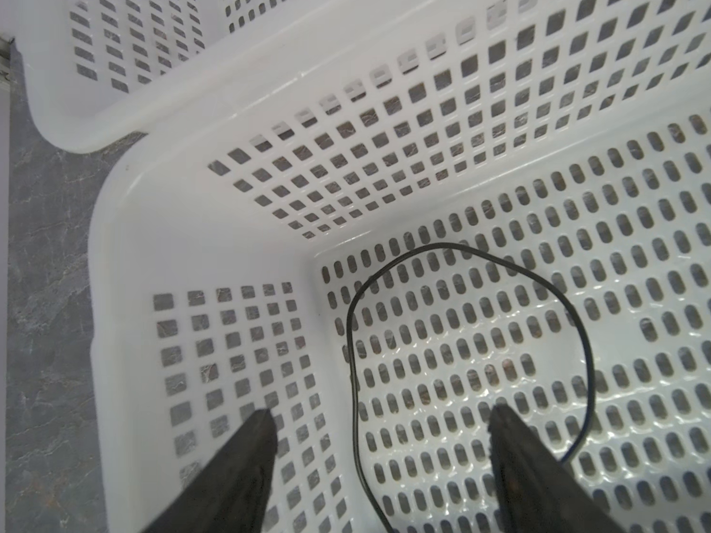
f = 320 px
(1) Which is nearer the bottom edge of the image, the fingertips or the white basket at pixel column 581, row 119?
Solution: the fingertips
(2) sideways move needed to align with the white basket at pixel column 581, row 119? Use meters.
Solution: right 0.105 m
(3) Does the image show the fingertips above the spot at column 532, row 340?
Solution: no
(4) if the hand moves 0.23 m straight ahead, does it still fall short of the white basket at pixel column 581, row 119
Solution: no
